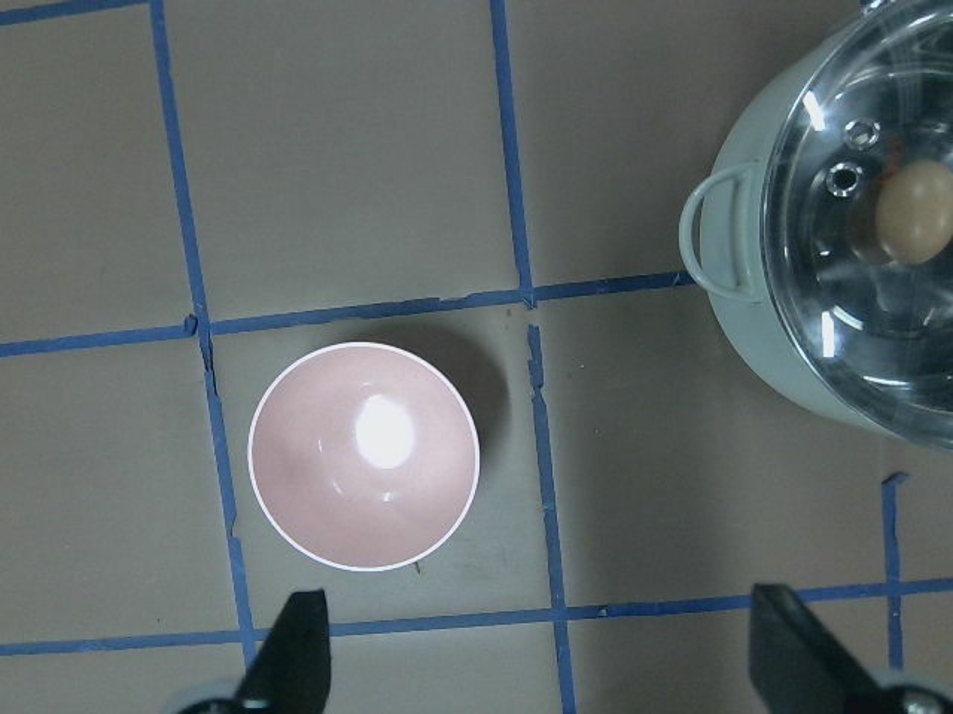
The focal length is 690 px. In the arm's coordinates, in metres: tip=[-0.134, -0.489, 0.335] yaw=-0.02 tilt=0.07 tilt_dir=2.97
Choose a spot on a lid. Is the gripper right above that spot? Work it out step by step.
Lid: at (858, 186)
Going straight down, the gripper lands at: (531, 394)
Gap right in the picture ≈ 0.197 m
Gap up in the picture ≈ 0.135 m
Picture right, in the arm's axes = (cos(yaw), sin(yaw)) = (cos(-0.02), sin(-0.02)) = (1.000, -0.020)
Picture up, in the arm's axes = (-sin(yaw), cos(yaw)) = (0.020, 1.000)
Move = gap right × picture right + gap up × picture up = 0.197 × (1.000, -0.020) + 0.135 × (0.020, 1.000) = (0.200, 0.131) m
New position = tip + move = (-0.134, -0.489) + (0.200, 0.131) = (0.066, -0.358) m
Length of the move = √(0.200² + 0.131²) = 0.239 m
Lined up (within 0.02 m)? 0.239 ≥ 0.02, so no
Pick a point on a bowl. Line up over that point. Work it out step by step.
Bowl: at (365, 446)
Going straight down, the gripper lands at: (531, 394)
Gap right in the picture ≈ -0.121 m
Gap up in the picture ≈ -0.037 m
Picture right, in the arm's axes = (cos(yaw), sin(yaw)) = (cos(-0.02), sin(-0.02)) = (1.000, -0.020)
Picture up, in the arm's axes = (-sin(yaw), cos(yaw)) = (0.020, 1.000)
Move = gap right × picture right + gap up × picture up = -0.121 × (1.000, -0.020) + (-0.037) × (0.020, 1.000) = (-0.122, -0.035) m
New position = tip + move = (-0.134, -0.489) + (-0.122, -0.035) = (-0.256, -0.524) m
Length of the move = √((-0.122)² + (-0.035)²) = 0.127 m
Already lined up (within 0.02 m)? 0.127 ≥ 0.02, so no
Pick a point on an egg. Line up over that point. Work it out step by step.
Egg: at (915, 201)
Going straight down, the gripper lands at: (531, 394)
Gap right in the picture ≈ 0.217 m
Gap up in the picture ≈ 0.122 m
Picture right, in the arm's axes = (cos(yaw), sin(yaw)) = (cos(-0.02), sin(-0.02)) = (1.000, -0.020)
Picture up, in the arm's axes = (-sin(yaw), cos(yaw)) = (0.020, 1.000)
Move = gap right × picture right + gap up × picture up = 0.217 × (1.000, -0.020) + 0.122 × (0.020, 1.000) = (0.219, 0.118) m
New position = tip + move = (-0.134, -0.489) + (0.219, 0.118) = (0.085, -0.371) m
Length of the move = √(0.219² + 0.118²) = 0.249 m
Already lined up (within 0.02 m)? 0.249 ≥ 0.02, so no
